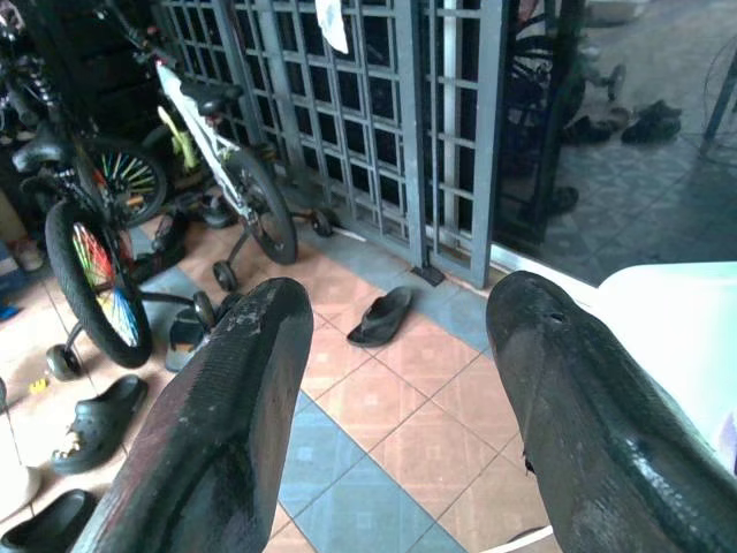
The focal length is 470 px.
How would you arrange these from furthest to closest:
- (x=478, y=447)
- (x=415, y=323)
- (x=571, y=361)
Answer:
(x=415, y=323) > (x=478, y=447) > (x=571, y=361)

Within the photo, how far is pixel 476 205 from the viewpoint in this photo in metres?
1.125

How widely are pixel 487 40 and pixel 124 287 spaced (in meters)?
1.025

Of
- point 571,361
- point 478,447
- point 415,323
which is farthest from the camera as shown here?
point 415,323

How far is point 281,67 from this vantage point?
139.9 centimetres

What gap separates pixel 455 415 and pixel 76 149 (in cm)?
113.1

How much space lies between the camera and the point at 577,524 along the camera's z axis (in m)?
0.063

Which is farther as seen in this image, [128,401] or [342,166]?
[342,166]

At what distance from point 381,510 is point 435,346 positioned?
1.313 ft

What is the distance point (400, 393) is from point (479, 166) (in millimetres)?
546

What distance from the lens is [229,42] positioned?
1.464 m

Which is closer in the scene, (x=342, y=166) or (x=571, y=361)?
(x=571, y=361)

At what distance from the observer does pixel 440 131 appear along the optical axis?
3.723 feet

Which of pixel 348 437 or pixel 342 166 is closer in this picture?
pixel 348 437

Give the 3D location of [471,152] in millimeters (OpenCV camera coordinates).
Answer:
(239, -296, 1116)

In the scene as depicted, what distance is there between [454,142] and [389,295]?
0.423 meters

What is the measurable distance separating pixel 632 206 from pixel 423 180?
0.488 meters

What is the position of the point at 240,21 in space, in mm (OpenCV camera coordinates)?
(-406, -789, 1435)

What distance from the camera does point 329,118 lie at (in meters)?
1.389

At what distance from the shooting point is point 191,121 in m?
1.433

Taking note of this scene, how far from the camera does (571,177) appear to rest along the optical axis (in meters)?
1.094

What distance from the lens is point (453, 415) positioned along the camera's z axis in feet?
3.263

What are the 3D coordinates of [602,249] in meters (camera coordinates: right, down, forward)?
(0.570, -0.067, 1.147)
